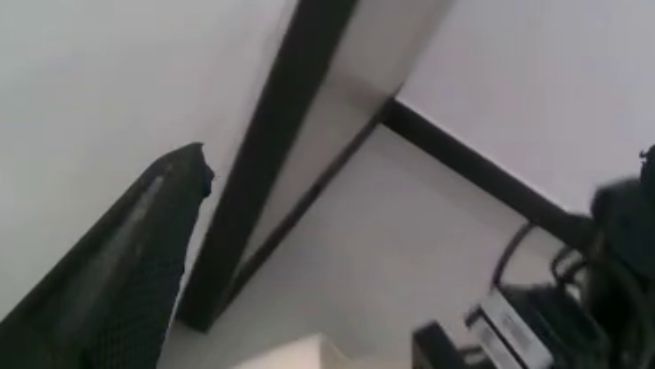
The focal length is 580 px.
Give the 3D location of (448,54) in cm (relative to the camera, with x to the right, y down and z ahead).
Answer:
(24.9, -27.1, 118.0)

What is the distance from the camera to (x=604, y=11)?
1.007 m

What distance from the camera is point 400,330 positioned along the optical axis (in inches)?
39.26

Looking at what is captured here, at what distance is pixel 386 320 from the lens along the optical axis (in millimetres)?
1003

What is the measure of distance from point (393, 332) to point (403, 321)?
32 mm

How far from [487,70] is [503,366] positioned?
1.002m

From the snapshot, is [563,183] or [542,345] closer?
[542,345]

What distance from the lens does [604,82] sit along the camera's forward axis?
106.3 cm

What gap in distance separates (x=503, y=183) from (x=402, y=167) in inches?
9.04

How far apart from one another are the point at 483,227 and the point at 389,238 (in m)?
0.264

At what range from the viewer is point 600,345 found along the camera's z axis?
0.754ft

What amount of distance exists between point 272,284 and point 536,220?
2.140 ft

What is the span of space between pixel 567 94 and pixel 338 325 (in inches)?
24.91

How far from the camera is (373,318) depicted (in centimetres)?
99.7

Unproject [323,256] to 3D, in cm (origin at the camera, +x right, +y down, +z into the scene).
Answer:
(-0.7, 13.0, 104.8)

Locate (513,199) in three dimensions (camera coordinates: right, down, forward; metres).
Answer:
(0.419, 0.034, 1.272)

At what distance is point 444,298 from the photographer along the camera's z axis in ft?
3.568

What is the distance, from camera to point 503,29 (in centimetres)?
110.4

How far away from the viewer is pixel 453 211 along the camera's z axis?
1272mm
